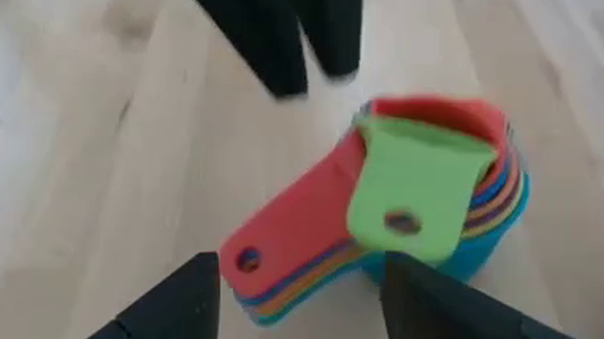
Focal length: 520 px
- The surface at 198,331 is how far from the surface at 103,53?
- They're about 0.351 meters apart.
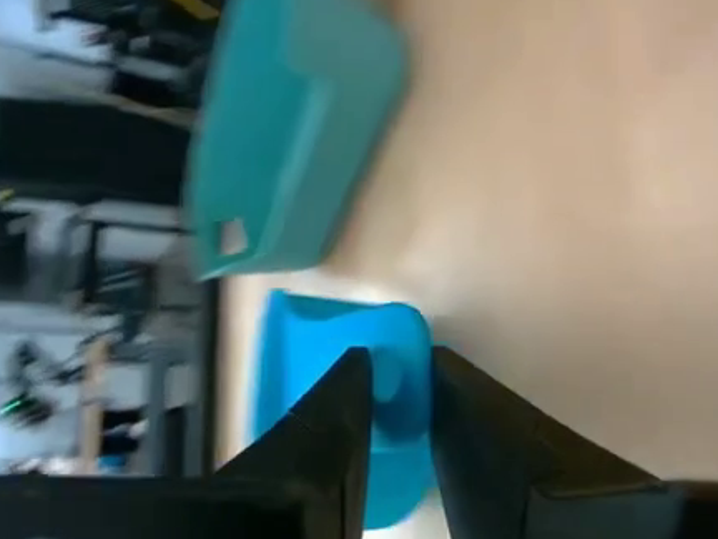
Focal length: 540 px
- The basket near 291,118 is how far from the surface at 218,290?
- They're about 0.208 meters apart.
